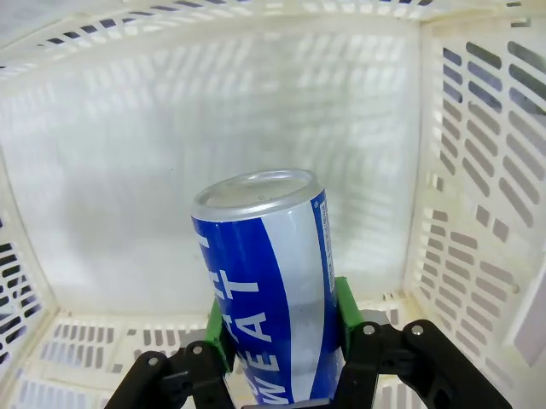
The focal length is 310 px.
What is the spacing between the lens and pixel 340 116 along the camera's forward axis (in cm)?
20.1

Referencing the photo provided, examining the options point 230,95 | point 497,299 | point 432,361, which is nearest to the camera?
point 432,361

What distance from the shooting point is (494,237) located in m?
0.142

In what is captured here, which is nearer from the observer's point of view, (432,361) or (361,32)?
(432,361)

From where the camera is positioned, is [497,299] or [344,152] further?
[344,152]

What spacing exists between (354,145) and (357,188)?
0.110ft

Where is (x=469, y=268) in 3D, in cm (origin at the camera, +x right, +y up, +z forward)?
(13.0, -3.7, 16.8)

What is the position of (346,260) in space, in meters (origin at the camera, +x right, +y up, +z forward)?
(0.066, -0.041, 0.250)

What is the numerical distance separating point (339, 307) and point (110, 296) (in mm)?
215

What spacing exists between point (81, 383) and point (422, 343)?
23.7 cm

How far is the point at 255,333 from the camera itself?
0.111m

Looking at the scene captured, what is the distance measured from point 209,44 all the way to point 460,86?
15.8 centimetres

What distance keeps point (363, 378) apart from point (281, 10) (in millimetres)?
195

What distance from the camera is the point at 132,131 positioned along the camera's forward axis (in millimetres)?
193

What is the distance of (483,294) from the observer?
15.3cm

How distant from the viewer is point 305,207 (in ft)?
0.331

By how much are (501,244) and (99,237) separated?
27.8cm

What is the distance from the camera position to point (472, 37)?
127 millimetres

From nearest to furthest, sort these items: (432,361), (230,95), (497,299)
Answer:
(432,361) → (497,299) → (230,95)

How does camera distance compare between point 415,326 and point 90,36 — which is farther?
point 90,36

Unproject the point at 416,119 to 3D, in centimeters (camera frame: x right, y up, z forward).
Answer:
(11.0, 6.7, 20.3)

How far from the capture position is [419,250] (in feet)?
0.767

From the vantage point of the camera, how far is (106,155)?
19.7cm
